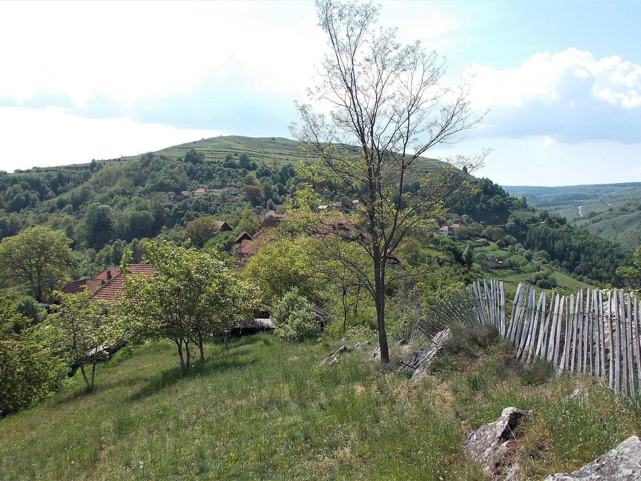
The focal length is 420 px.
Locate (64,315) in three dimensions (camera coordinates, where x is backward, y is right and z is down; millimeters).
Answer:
(-20059, -12577, 3683)

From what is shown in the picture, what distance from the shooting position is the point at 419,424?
744 cm

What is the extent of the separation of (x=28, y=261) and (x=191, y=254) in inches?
1969

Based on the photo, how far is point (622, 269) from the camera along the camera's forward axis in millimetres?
21991

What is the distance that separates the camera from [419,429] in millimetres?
7240

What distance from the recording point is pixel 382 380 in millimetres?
10639

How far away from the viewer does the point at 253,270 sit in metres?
33.2

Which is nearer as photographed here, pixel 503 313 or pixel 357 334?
pixel 503 313

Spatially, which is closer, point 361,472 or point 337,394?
point 361,472

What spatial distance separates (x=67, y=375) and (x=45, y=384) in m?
7.16

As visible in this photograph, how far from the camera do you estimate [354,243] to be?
665 inches

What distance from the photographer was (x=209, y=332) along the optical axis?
20005mm

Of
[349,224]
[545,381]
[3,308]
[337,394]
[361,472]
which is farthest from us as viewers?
[3,308]

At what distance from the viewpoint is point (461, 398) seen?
8.13 metres

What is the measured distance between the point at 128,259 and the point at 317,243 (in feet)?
31.6

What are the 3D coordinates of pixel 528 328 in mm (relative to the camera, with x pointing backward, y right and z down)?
(-9731, 4736, 2013)

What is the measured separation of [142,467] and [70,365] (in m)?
18.9

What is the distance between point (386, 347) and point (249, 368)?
21.4 ft

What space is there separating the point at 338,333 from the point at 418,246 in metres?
45.7

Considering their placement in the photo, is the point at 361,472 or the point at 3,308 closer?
the point at 361,472

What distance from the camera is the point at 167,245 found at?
19.0 metres

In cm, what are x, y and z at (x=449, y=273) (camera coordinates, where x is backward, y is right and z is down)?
(-4515, 1374, 356)

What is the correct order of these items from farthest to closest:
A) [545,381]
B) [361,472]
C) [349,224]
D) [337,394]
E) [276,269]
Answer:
[276,269], [349,224], [337,394], [545,381], [361,472]
